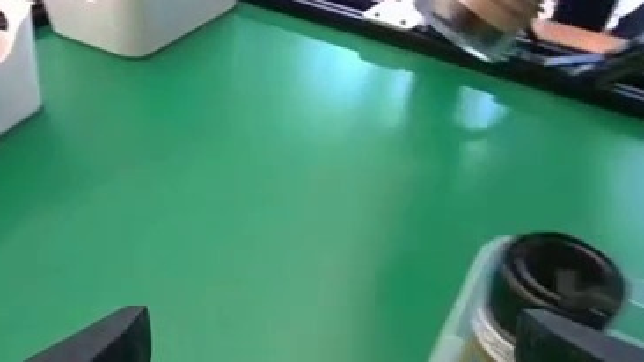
Operator: distance camera the point at (x=553, y=287)
Roughly is fine. Use a full sentence.
Robot: Seen from the camera, the point at (x=553, y=287) lies at a depth of 203 millimetres.
Operator: Distance between the point at (x=132, y=109) and the point at (x=553, y=287) please
Roughly is fine. Use a full sentence.
Robot: The point at (x=132, y=109) and the point at (x=553, y=287) sit about 372 millimetres from each other.
Operator: Could you estimate how far the point at (x=132, y=109) is from the camera? Roughly is fine. Use a full sentence.
Robot: Seen from the camera, the point at (x=132, y=109) lies at a depth of 472 millimetres.
Operator: How far away from the viewer does the point at (x=291, y=231) sit? Roughly is fine. Use a full sentence.
Robot: The camera is separated from the point at (x=291, y=231) by 373 millimetres.
Operator: checking depth order, the point at (x=335, y=144) or the point at (x=275, y=206) nearer the camera? Use a full sentence.
Robot: Between the point at (x=335, y=144) and the point at (x=275, y=206), the one closer to the camera is the point at (x=275, y=206).
Operator: Between the point at (x=634, y=129) and the point at (x=7, y=108), which is further from where the shot was taken? Use a full sentence.
Robot: Of the two, the point at (x=7, y=108) and the point at (x=634, y=129), the farther is the point at (x=634, y=129).
Operator: How far do you reckon the point at (x=634, y=129) is from the point at (x=275, y=206)? Roughly is fine. Use a full sentence.
Robot: The distance from the point at (x=634, y=129) to the point at (x=275, y=206) is 326 millimetres.
Operator: What's the straight distance from the point at (x=7, y=108) over to the point at (x=291, y=231)? Roughly is fine. Use a full sentence.
Robot: Taking depth into account, the point at (x=7, y=108) and the point at (x=291, y=231) are 244 millimetres apart.
